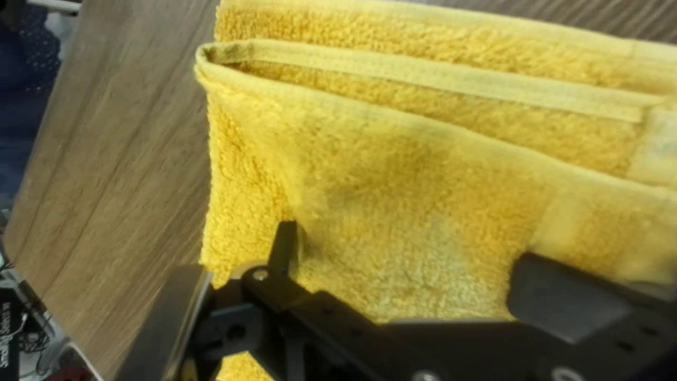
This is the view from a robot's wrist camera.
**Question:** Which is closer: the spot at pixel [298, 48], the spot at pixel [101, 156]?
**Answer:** spot at pixel [298, 48]

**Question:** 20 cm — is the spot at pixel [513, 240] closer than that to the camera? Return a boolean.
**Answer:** True

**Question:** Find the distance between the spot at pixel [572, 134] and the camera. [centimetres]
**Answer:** 11.5

